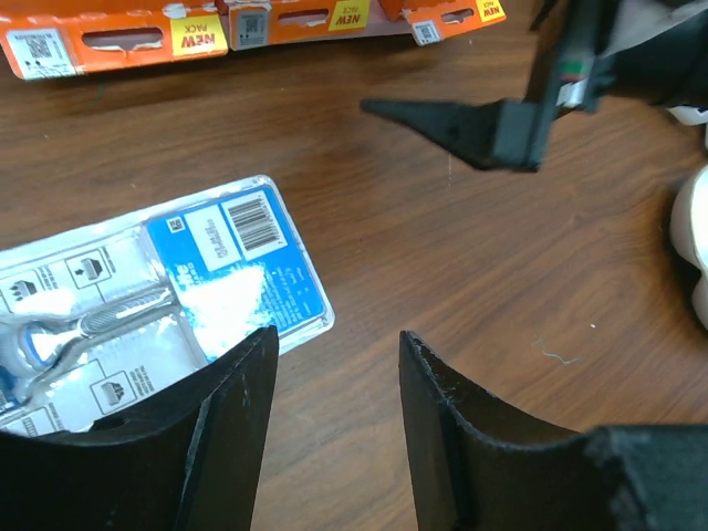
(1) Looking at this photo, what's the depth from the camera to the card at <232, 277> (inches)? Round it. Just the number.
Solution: 9
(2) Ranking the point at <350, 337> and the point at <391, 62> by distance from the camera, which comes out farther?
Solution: point at <391, 62>
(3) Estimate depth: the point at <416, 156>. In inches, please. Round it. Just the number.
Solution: 13
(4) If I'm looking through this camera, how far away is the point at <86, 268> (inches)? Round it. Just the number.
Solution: 8
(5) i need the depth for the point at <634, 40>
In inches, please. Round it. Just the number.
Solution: 6
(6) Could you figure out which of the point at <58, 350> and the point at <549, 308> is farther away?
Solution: point at <549, 308>
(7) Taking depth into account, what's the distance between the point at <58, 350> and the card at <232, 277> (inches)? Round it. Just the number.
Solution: 3
